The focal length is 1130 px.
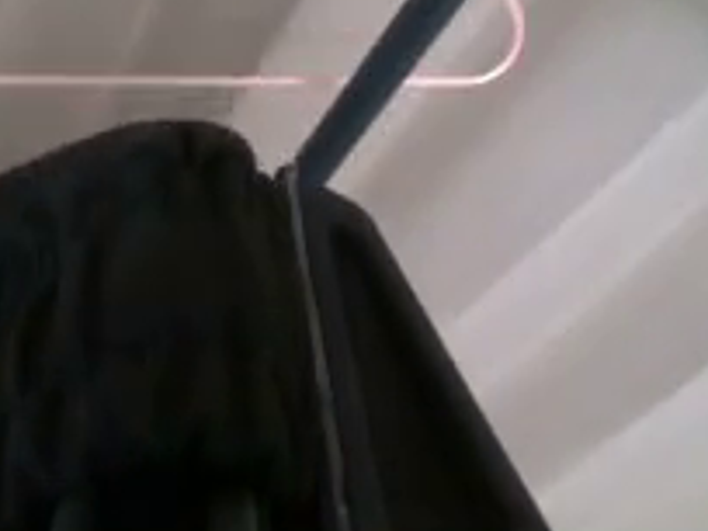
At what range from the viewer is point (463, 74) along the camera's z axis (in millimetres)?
815

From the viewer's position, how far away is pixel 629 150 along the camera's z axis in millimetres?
791

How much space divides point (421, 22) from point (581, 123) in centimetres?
34.8

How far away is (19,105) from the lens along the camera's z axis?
910 mm

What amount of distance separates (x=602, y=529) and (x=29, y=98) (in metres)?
0.624

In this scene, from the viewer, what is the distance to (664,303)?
0.875 metres

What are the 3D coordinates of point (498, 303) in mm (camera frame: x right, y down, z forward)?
(107, 29, 908)

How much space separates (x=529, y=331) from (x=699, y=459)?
0.568 feet

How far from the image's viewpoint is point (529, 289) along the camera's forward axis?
0.894 metres

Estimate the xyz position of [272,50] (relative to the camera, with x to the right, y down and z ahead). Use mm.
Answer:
(-61, -155, 814)

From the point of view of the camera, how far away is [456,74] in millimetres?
819

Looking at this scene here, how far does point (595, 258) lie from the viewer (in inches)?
34.16

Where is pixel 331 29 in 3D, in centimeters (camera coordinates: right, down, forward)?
(-1.8, -16.3, 78.6)

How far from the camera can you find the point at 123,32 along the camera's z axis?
86.2 cm

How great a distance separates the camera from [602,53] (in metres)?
0.762
